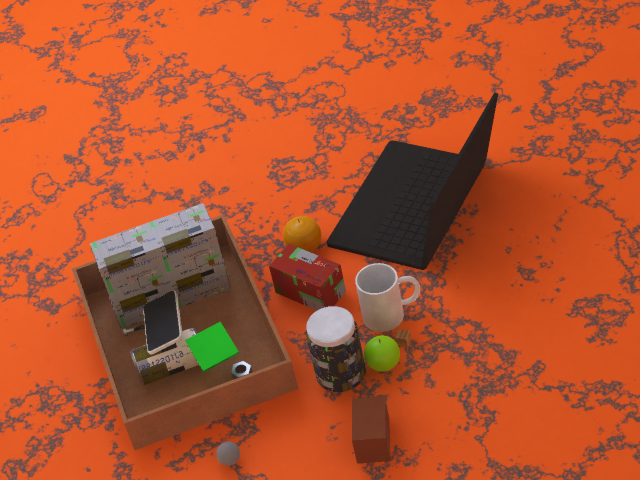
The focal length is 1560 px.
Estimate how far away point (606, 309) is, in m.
2.73
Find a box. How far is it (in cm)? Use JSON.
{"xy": [161, 263], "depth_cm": 278.4}
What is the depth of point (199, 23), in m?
3.49
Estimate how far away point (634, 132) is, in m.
3.03
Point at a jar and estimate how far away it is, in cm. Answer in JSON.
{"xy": [335, 349], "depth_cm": 260.3}
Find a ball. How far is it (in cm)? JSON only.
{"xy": [228, 453], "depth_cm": 258.7}
